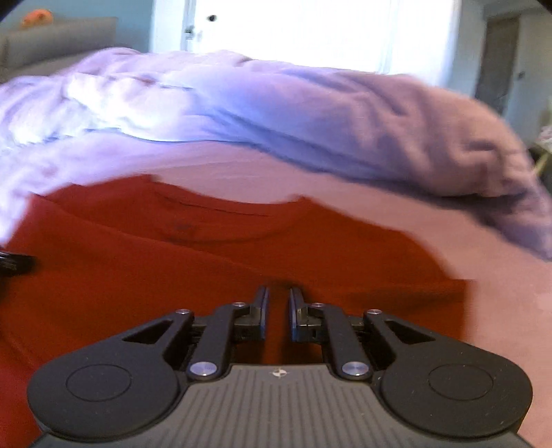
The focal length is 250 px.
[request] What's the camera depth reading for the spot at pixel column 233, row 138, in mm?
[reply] 403 millimetres
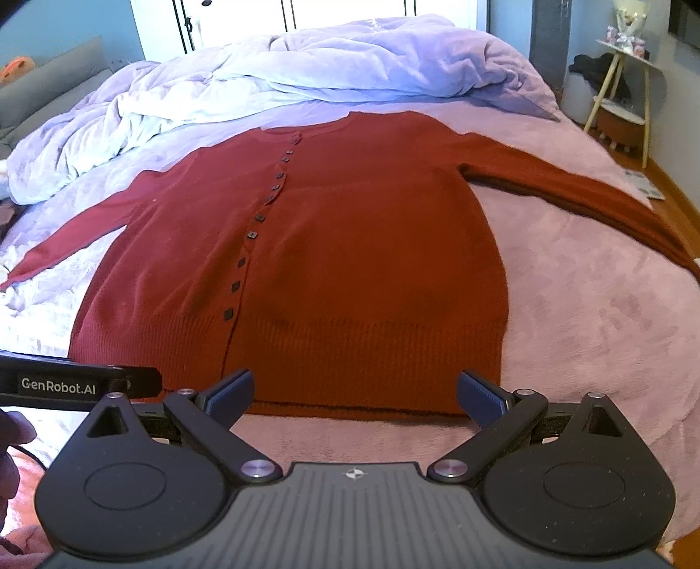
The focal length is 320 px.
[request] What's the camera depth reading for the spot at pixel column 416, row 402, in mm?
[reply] 203 millimetres
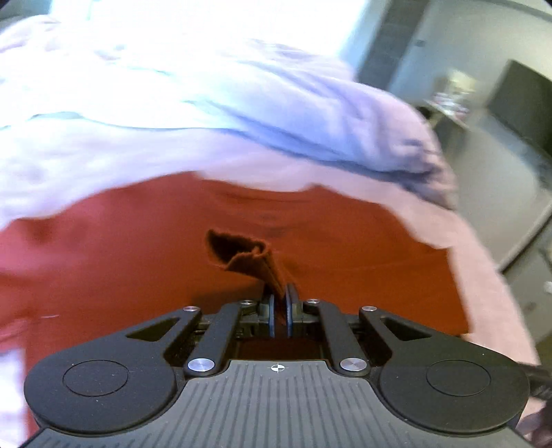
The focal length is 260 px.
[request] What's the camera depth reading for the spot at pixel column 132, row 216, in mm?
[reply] 236 millimetres
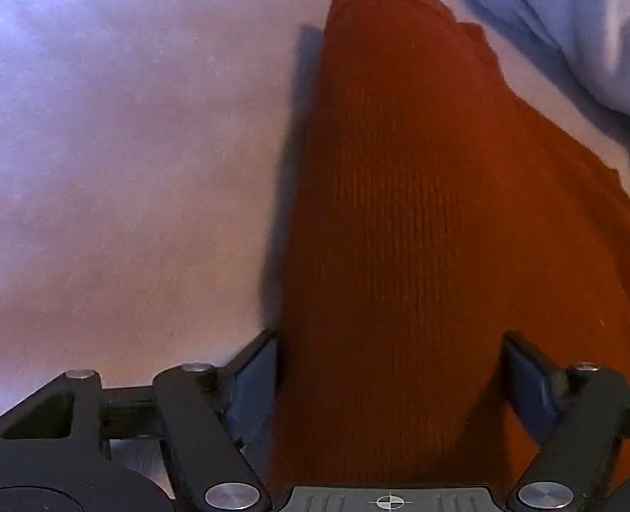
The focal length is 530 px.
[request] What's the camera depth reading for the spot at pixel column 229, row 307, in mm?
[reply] 154 millimetres
